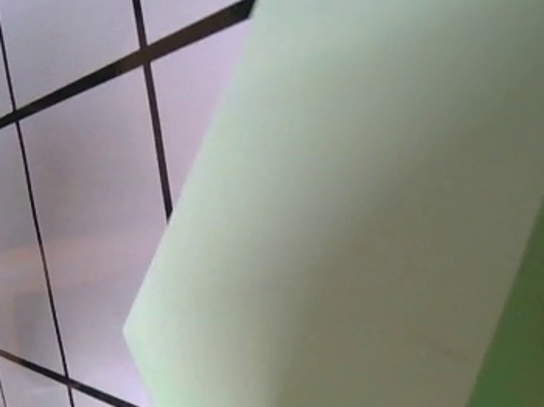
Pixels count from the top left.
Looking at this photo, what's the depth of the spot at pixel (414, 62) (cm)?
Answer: Close to 8.6 cm.
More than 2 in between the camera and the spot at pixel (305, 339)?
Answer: yes
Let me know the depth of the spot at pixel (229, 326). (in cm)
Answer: Somewhere near 11.9 cm.
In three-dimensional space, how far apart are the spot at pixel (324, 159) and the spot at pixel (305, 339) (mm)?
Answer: 30 mm or so.
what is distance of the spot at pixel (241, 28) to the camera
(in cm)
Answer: Depth: 12.7 cm.
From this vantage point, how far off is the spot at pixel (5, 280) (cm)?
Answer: About 28.3 cm.
